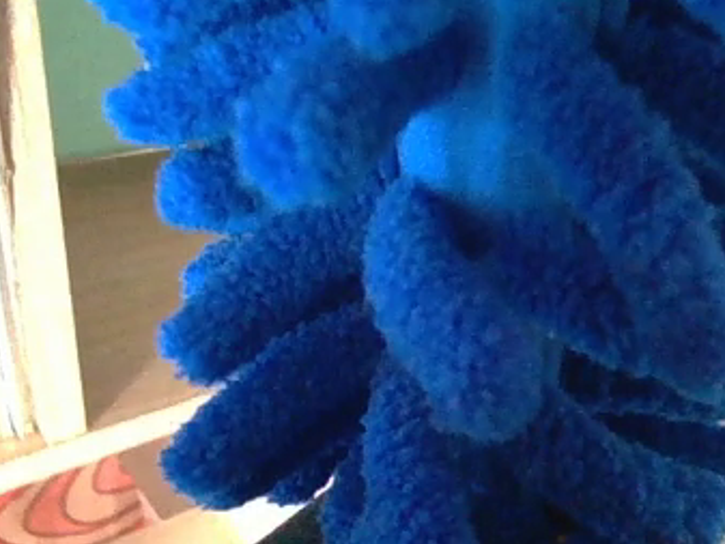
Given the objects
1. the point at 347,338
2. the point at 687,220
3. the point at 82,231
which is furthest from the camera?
the point at 82,231

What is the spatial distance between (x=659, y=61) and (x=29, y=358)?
19.5cm

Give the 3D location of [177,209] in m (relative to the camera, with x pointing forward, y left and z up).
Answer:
(0.094, 0.019, 0.006)

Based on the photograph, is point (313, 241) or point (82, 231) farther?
point (82, 231)

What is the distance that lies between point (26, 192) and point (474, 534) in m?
0.158

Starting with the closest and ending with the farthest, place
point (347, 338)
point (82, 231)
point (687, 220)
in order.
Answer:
1. point (687, 220)
2. point (347, 338)
3. point (82, 231)

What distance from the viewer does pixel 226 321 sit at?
88mm

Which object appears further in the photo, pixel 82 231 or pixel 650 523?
pixel 82 231

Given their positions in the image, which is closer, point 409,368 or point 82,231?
point 409,368

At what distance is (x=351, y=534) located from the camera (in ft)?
0.265

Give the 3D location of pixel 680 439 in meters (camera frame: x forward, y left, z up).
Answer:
(0.087, -0.034, -0.018)

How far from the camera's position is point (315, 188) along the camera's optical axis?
6.2 cm

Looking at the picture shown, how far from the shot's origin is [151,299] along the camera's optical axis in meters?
0.301

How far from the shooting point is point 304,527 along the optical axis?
0.305 ft

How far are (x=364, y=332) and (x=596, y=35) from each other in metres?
0.035

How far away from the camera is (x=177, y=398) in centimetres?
26.6

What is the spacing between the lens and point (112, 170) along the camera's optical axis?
365 millimetres

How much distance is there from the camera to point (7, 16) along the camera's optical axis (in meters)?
0.178

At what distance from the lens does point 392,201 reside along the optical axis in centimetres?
7.5

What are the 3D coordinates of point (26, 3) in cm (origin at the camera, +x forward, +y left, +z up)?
(17.9, 6.4, 5.2)

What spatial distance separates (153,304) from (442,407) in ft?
0.798
